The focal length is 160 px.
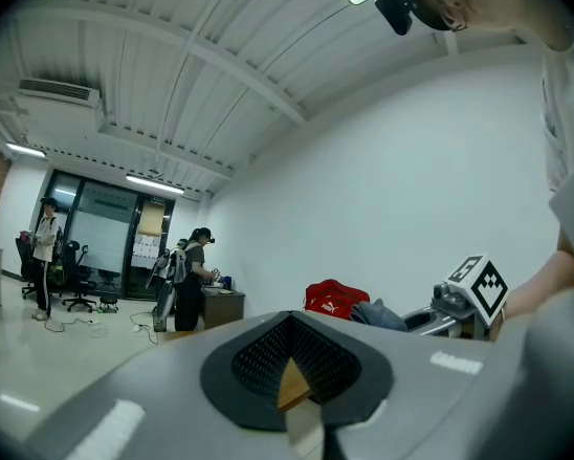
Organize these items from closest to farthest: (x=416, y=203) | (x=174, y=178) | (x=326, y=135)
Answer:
(x=416, y=203)
(x=326, y=135)
(x=174, y=178)

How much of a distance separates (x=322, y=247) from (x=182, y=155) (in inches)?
108.37

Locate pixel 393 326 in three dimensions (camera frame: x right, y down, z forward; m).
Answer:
(0.140, 0.125, 0.164)

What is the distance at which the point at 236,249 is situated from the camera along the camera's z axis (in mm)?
2181

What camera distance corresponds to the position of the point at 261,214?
1905mm

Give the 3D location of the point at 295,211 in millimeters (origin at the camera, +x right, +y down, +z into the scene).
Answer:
(85, -180, 1494)

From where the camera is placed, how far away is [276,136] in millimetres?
2078

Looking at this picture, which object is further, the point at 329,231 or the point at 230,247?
the point at 230,247

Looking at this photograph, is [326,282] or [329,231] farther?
[329,231]

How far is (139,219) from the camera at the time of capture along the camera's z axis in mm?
3077

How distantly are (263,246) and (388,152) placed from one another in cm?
145.0

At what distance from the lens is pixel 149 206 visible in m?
3.270

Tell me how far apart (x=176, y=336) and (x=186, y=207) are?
401.5 centimetres

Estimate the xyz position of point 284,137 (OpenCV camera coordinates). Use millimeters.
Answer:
(-32, -1218, 1930)

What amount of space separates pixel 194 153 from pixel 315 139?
87.62 inches

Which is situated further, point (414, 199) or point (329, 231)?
point (329, 231)

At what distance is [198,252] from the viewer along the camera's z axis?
1.646m

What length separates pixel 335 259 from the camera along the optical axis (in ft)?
3.612

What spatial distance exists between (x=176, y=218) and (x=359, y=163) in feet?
13.641

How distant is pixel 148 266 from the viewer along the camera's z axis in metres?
3.045

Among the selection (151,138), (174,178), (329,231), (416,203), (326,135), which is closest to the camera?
(416,203)

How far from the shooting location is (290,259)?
1.412 m

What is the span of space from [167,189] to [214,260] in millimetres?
1788
